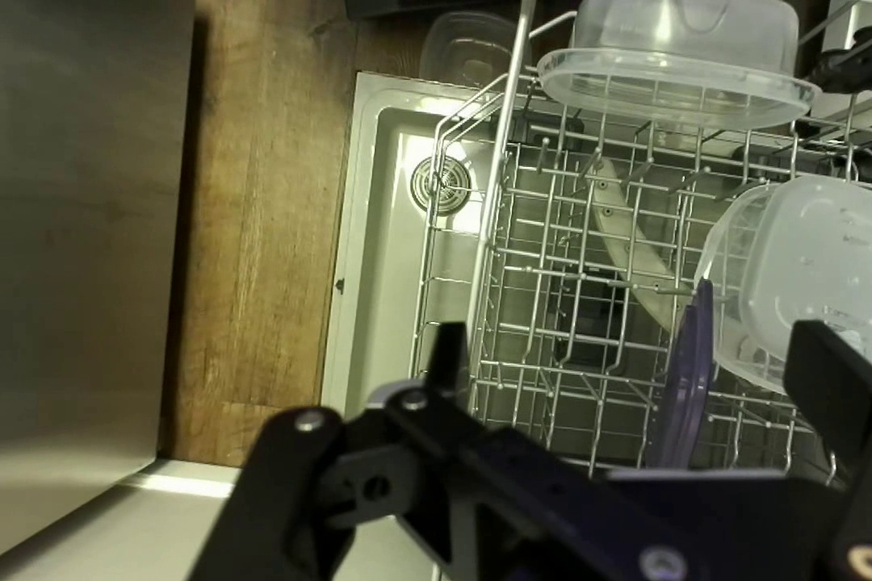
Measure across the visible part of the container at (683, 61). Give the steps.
Actual size ≈ 14.7 cm
Opposite edges: (538, 64), (793, 64)
Size in the image = 793 − 538 = 255 px
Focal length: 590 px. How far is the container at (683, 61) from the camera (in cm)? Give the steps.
Depth = focal length × actual size ÷ size in the image = 590 × 14.7 ÷ 255 = 34.0 cm
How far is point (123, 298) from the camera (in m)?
0.83
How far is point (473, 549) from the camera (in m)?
0.10
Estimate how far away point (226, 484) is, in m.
0.96
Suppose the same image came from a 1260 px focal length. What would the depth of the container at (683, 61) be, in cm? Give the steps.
Depth = focal length × actual size ÷ size in the image = 1260 × 14.7 ÷ 255 = 72.6 cm
